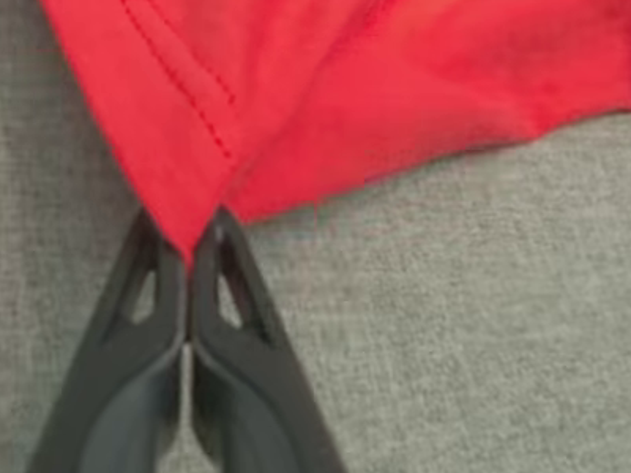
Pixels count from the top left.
- Does the spot at (368,347) appear deeper in the image than the spot at (604,409)?
- nope
- Does the spot at (576,371) appear deeper in the image than the spot at (54,155)?
- yep
- Does the spot at (418,319) appear deeper in the image than the spot at (92,194)?
- yep
- Depth reading at the spot at (97,229)? [cm] No need to be exact.
- 12 centimeters
- Give the 3D distance separating the spot at (576,371) and the spot at (54,155). [cm] No need to be exact.
- 11 centimeters
- What is the direct line distance between the spot at (604,409) and the spot at (418,319)? [cm] No need to be exact.
- 4 centimeters
